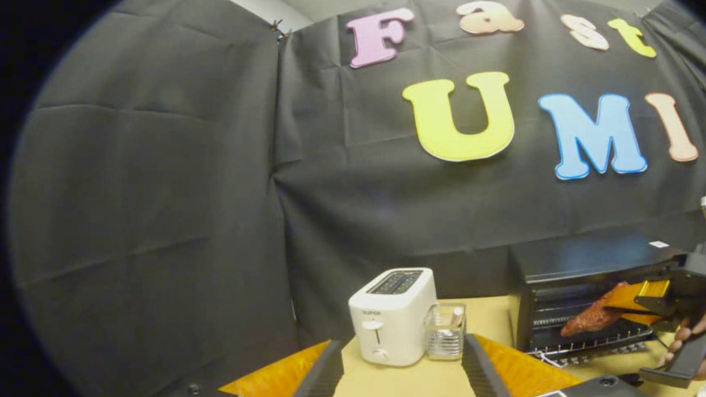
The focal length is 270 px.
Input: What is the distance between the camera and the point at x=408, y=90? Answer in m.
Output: around 0.843 meters
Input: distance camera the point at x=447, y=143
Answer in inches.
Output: around 30.2 inches
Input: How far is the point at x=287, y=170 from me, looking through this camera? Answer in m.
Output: around 0.947 meters
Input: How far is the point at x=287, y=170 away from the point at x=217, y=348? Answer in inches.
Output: around 28.5 inches
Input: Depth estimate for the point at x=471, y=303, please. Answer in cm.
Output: around 68.9 centimeters
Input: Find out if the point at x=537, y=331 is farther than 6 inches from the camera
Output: yes
